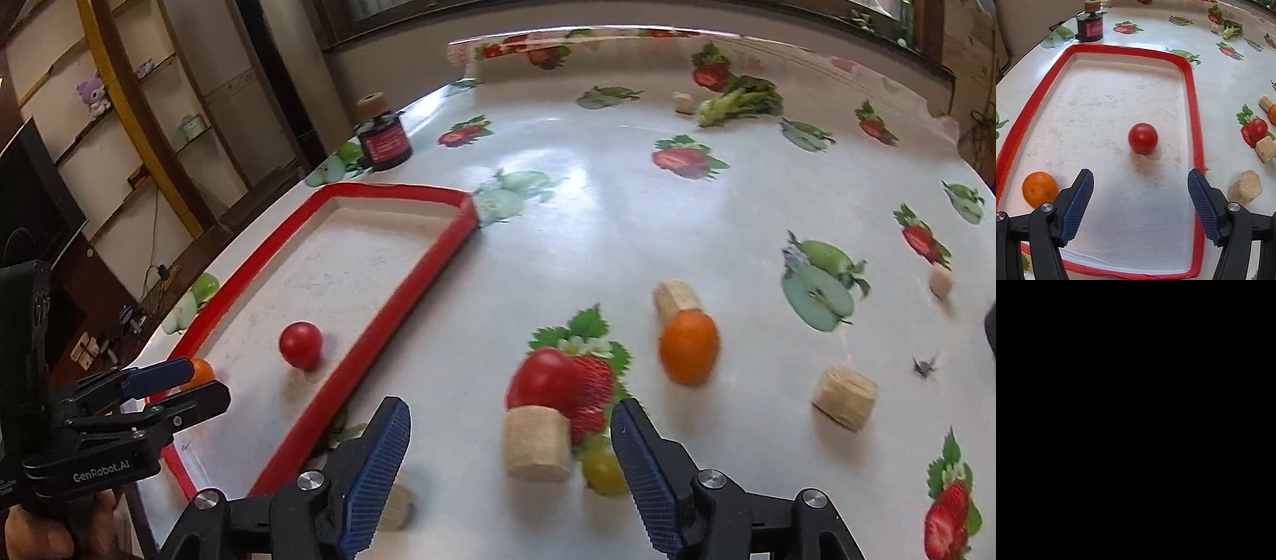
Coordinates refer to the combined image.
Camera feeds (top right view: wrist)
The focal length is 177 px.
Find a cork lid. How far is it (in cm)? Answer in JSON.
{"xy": [1093, 5], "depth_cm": 28.4}
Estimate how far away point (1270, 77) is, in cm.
34.6
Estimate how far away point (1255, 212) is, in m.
0.158
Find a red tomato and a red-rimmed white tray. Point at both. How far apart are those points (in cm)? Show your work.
Red tomato: pixel (1142, 138), depth ≈ 17.7 cm
Red-rimmed white tray: pixel (1193, 110), depth ≈ 21.1 cm
Difference in the image plane ≈ 7.1 cm
Depth difference = 21.1 − 17.7 = 3.4 cm
Distance = √(difference in the image plane² + depth difference²) = √(7.1² + 3.4²) = 7.9 cm
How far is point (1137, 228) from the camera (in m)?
0.145
